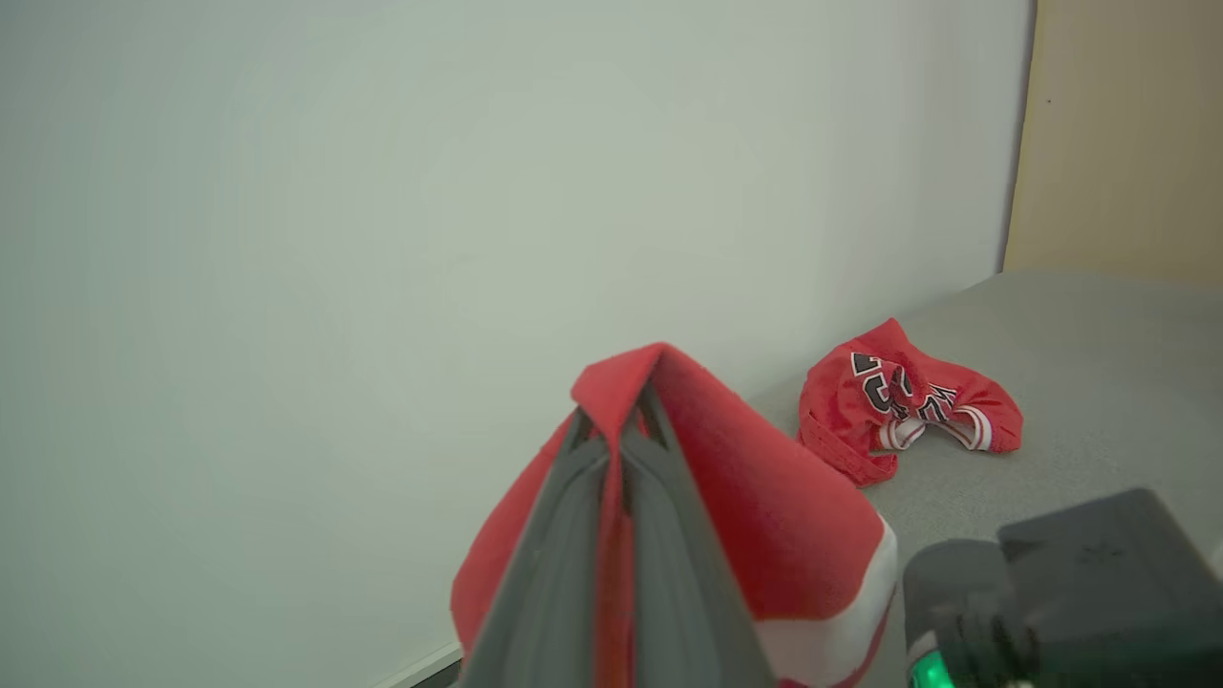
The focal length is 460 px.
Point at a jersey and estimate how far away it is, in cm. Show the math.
Pixel: (903, 410)
Edge pixels: (799, 422), (986, 377)
Size in pixels = √((986 - 799)² + (422 - 377)²) = 192 px
Actual size ≈ 22.7 cm
Distance = focal length · actual size / size in pixels = 460 · 22.7 / 192 = 54.4 cm
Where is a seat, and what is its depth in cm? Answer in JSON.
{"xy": [1099, 381], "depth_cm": 57.2}
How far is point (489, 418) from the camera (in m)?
0.619
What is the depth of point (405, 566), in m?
0.606
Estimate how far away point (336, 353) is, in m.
0.504
